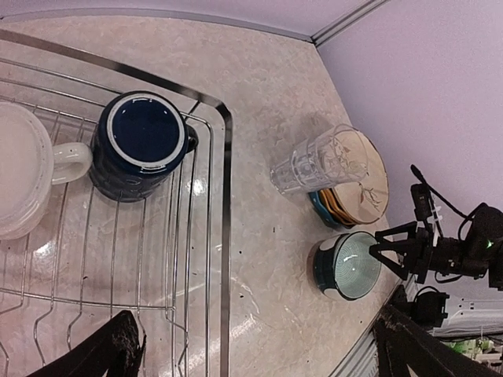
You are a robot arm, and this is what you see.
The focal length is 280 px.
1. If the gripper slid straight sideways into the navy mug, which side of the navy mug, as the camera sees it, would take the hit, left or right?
Right
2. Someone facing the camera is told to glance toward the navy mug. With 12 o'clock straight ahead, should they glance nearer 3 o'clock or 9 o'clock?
3 o'clock
